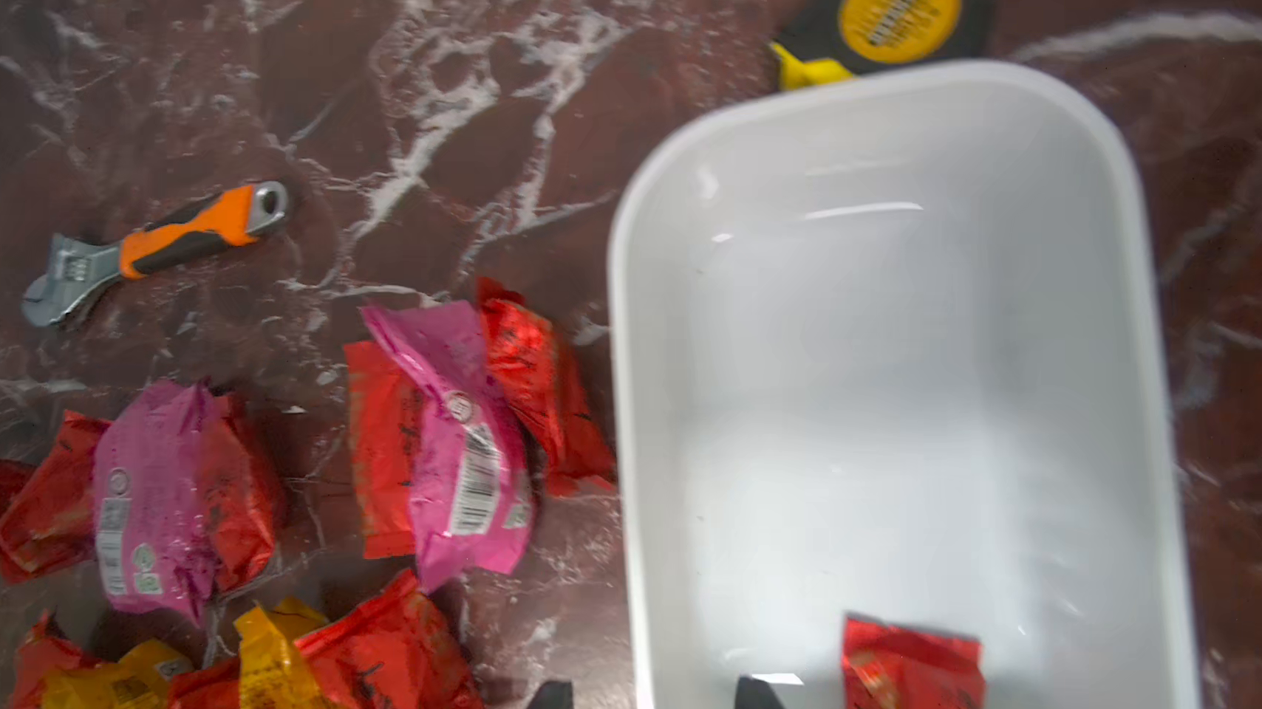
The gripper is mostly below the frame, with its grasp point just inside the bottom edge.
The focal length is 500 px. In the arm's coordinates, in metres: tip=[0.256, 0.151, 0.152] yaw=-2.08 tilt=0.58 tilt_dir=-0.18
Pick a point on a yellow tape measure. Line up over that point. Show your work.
Yellow tape measure: at (882, 30)
Going straight down, the gripper lands at: (715, 564)
Offset right in the image ≈ 0.068 m
Offset up in the image ≈ 0.201 m
Image right, in the arm's axes = (cos(yaw), sin(yaw)) = (cos(-2.08), sin(-2.08)) = (-0.487, -0.873)
Image up, in the arm's axes = (-sin(yaw), cos(yaw)) = (0.873, -0.487)
Move = offset right × image right + offset up × image up = 0.068 × (-0.487, -0.873) + 0.201 × (0.873, -0.487) = (0.142, -0.157) m
Goal = tip + move = (0.256, 0.151) + (0.142, -0.157) = (0.398, -0.006) m
Length of the move = √(0.142² + (-0.157)²) = 0.212 m
Already lined up (within 0.02 m)? 0.212 ≥ 0.02, so no
